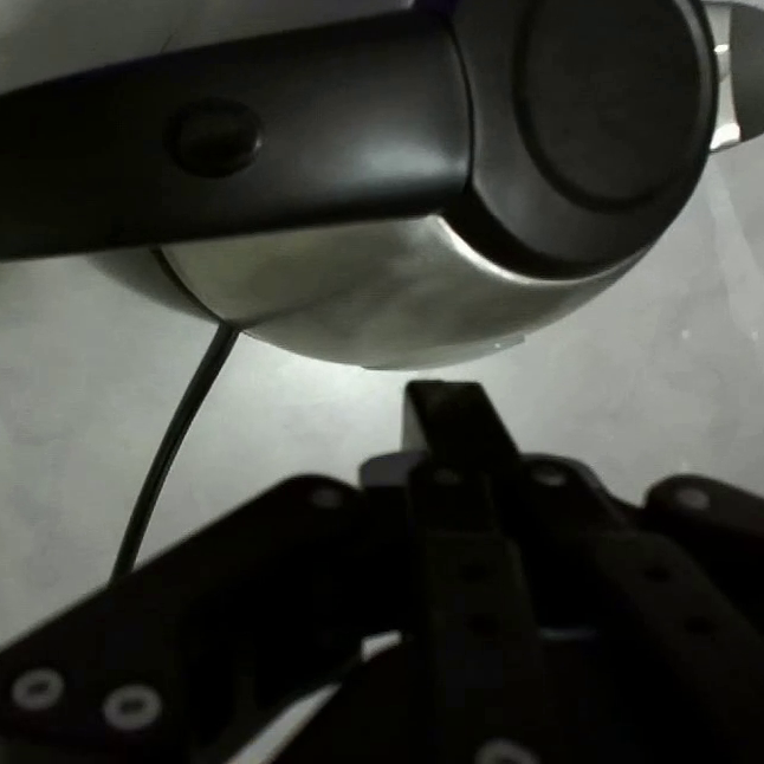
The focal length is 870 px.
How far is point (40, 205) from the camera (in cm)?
17.4
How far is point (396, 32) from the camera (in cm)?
17.4
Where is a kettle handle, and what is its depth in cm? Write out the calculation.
Pixel: (291, 129)
Endpoints: (185, 51), (216, 236)
Apparent size = √((216 − 185)² + (236 − 51)²) = 188 px
Real size ≈ 3.6 cm
Depth = focal length × real size / apparent size = 870 × 3.6 / 188 = 16.7 cm
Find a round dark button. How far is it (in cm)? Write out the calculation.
Pixel: (218, 127)
Endpoints: (166, 138), (261, 138)
Apparent size = 261 − 166 = 95 px
Real size ≈ 1.8 cm
Depth = focal length × real size / apparent size = 870 × 1.8 / 95 = 16.5 cm
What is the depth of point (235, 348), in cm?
40.7
